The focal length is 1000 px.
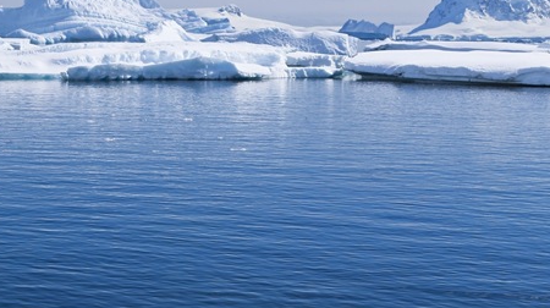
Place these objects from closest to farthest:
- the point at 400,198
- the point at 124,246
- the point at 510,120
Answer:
the point at 124,246 → the point at 400,198 → the point at 510,120

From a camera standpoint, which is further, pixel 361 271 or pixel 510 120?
pixel 510 120

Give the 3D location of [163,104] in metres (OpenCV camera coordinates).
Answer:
(-6.95, -3.08, 62.64)

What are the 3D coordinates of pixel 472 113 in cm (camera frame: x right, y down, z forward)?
(1184, -246, 5934)

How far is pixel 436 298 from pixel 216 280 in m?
4.39

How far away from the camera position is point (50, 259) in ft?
71.2

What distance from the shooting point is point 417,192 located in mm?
30185

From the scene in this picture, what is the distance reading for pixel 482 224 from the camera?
25.4m

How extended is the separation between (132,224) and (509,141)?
2370cm

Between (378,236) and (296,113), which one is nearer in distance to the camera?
(378,236)

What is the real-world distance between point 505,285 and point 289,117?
3513 centimetres

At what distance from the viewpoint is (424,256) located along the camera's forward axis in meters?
21.9

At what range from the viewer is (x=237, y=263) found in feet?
69.9

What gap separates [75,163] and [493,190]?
48.6ft

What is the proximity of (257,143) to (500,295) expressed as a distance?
2406cm

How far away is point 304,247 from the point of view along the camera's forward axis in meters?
22.7

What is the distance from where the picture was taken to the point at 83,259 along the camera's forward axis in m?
21.7

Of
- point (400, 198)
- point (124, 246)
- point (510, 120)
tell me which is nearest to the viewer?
point (124, 246)

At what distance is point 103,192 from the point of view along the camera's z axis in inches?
1178

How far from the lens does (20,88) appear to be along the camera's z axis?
76.1 metres

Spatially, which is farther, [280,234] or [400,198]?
[400,198]

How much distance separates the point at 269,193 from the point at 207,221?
14.5ft

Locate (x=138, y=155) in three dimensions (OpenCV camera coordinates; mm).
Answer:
(-5176, 69, 38363)
